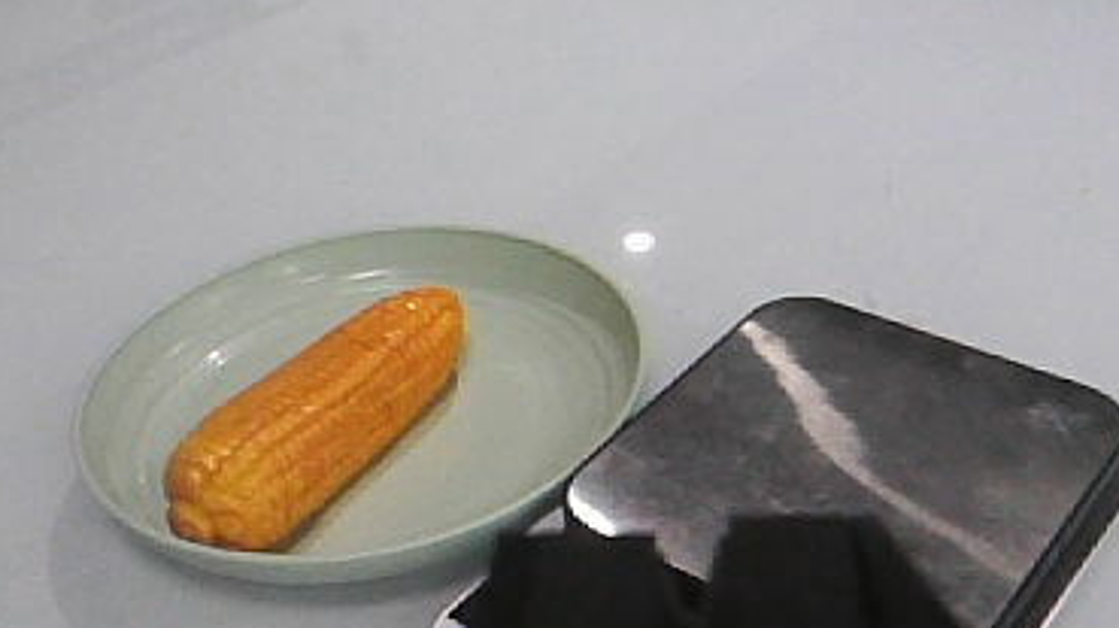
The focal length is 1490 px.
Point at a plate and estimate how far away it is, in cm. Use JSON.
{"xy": [553, 350], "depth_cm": 56.7}
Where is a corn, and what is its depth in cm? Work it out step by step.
Position in the image: (289, 441)
Edges: (274, 370), (365, 468)
Apparent size = sqrt((365 - 274)^2 + (468 - 370)^2) = 134 px
Physical size ≈ 4.4 cm
Distance = focal length * physical size / apparent size = 1490 * 4.4 / 134 = 48.9 cm
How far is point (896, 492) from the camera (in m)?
0.443
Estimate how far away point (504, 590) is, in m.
0.104
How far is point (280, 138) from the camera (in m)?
0.762
